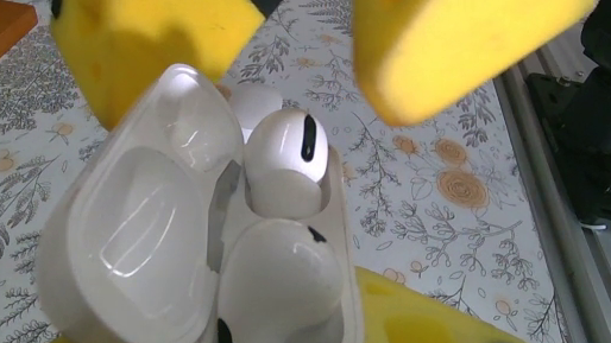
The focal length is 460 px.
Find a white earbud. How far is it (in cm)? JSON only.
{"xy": [282, 279], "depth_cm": 5.4}
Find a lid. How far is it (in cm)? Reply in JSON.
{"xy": [125, 277], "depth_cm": 5.0}
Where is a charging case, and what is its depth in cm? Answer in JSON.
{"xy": [136, 241], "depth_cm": 5.4}
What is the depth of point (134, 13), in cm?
9.9
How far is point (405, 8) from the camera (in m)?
0.056
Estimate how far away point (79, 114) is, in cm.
35.5
